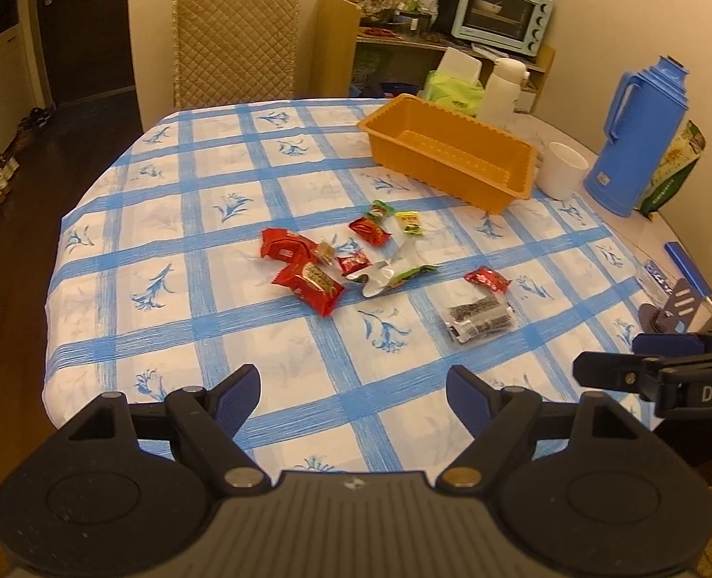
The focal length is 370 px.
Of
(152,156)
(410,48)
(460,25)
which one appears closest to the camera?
(152,156)

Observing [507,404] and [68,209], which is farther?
[68,209]

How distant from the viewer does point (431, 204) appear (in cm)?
52.0

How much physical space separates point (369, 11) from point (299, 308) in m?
1.192

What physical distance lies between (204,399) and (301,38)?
1545mm

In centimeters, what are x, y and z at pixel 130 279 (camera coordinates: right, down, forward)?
(-25.4, -1.0, 36.4)

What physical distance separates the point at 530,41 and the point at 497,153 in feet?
3.525

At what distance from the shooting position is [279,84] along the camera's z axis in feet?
3.821

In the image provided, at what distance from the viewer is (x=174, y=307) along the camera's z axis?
352 millimetres

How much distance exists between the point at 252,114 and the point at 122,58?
2.611 meters

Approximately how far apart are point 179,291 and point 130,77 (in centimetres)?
297.8

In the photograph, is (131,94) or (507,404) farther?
(131,94)

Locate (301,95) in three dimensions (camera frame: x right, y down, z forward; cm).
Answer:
(-23.6, -83.6, 144.1)

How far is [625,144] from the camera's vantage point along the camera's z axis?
21.43 inches

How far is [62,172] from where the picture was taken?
159.2 centimetres

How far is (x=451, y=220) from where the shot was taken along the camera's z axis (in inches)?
19.87

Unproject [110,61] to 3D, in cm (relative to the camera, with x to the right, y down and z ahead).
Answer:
(-192.7, -177.0, 202.2)

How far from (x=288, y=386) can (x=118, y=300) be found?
21.2 cm

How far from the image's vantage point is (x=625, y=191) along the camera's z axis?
0.593m

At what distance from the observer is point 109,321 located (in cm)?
32.8

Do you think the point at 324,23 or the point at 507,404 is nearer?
the point at 507,404

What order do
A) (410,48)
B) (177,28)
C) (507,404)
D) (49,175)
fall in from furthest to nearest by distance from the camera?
(49,175)
(410,48)
(177,28)
(507,404)

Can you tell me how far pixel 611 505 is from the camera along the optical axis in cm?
4.4
